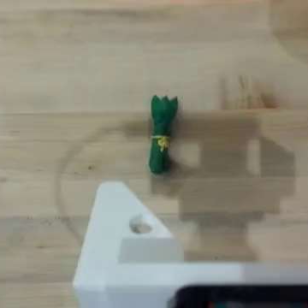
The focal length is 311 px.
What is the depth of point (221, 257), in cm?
41.1
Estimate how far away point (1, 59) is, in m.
0.43
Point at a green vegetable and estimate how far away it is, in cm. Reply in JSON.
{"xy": [160, 134], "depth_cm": 40.8}
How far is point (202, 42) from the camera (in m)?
0.44
